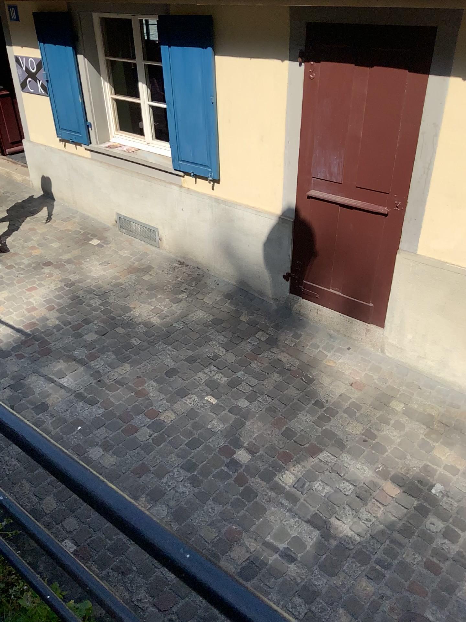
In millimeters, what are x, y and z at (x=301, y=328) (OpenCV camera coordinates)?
(588, 165, 4535)

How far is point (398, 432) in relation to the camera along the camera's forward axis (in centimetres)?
359

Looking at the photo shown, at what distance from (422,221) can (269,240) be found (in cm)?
137

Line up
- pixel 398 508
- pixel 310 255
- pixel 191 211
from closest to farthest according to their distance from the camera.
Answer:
pixel 398 508 → pixel 310 255 → pixel 191 211

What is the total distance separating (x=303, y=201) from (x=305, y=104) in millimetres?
721

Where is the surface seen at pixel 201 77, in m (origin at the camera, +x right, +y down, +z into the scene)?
(-0.26, -1.87, 4.18)

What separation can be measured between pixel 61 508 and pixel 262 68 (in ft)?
10.7

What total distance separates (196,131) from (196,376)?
208 centimetres

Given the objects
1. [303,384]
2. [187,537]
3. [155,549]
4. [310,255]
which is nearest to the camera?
[155,549]

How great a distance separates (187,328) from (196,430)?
1158mm

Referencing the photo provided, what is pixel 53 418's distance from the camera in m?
3.56

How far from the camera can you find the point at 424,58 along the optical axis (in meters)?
3.06

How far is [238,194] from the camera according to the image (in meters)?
4.49

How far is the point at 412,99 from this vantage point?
3.20m

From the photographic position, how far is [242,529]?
294cm

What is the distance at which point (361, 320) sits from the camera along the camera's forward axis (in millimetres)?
4207

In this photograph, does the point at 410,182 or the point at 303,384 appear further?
the point at 303,384

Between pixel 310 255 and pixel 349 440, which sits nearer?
pixel 349 440

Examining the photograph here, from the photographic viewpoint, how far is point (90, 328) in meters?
4.44

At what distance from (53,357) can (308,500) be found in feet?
7.42

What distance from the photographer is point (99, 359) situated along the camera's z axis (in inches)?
162

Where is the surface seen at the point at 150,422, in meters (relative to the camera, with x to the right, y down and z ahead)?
(-0.58, 0.79, 3.59)

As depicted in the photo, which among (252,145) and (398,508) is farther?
(252,145)
